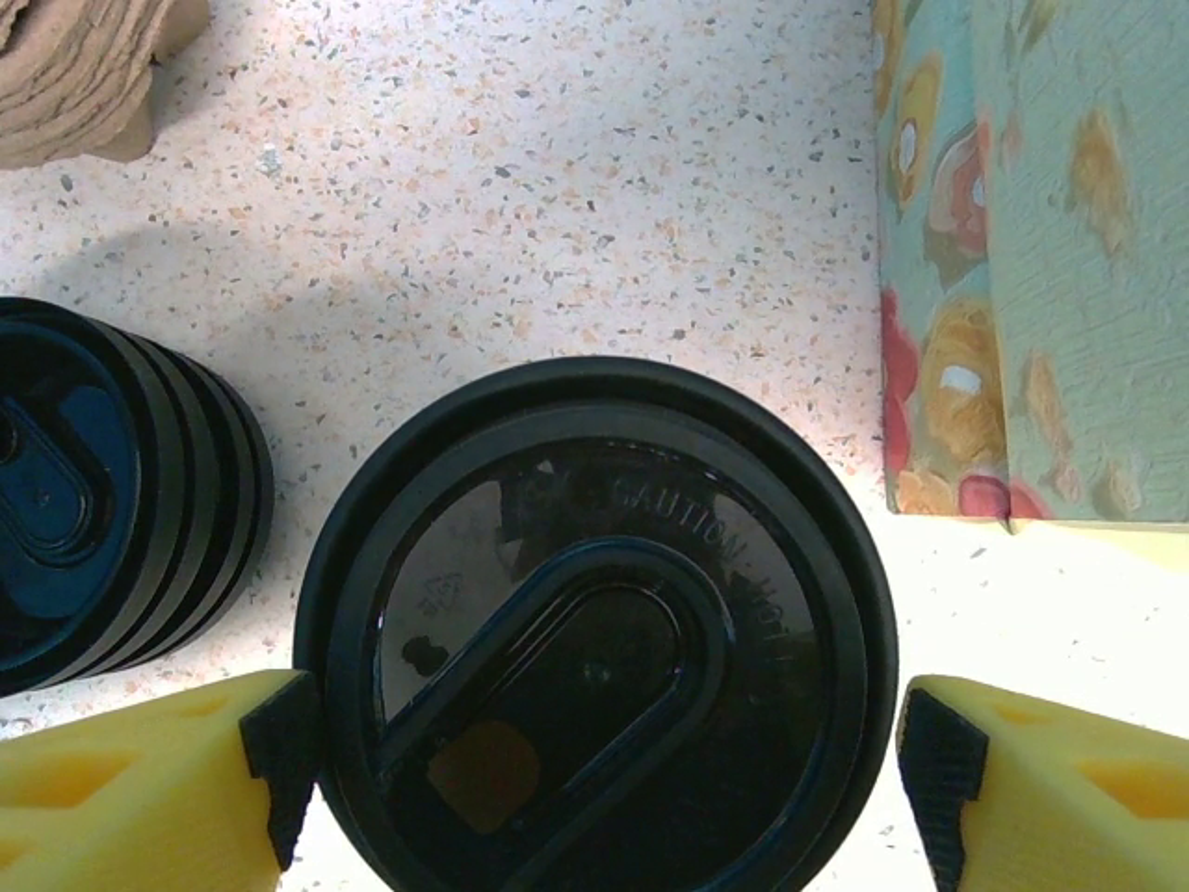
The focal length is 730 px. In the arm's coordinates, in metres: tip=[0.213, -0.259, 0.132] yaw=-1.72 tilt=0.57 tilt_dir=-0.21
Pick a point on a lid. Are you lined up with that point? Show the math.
Lid: pixel (597, 630)
Going straight down, the gripper lands at: (604, 710)
Gap right in the image ≈ -0.001 m
Gap up in the image ≈ 0.010 m
Image right, in the arm's axes = (cos(yaw), sin(yaw)) = (cos(-1.72), sin(-1.72)) = (-0.149, -0.989)
Image up, in the arm's axes = (-sin(yaw), cos(yaw)) = (0.989, -0.149)
Move = gap right × image right + gap up × image up = -0.001 × (-0.149, -0.989) + 0.010 × (0.989, -0.149) = (0.010, -0.001) m
Goal = tip + move = (0.213, -0.259) + (0.010, -0.001) = (0.223, -0.260) m
Length of the move = √(0.010² + (-0.001)²) = 0.010 m
Lined up (within 0.02 m)? 0.010 < 0.02, so yes
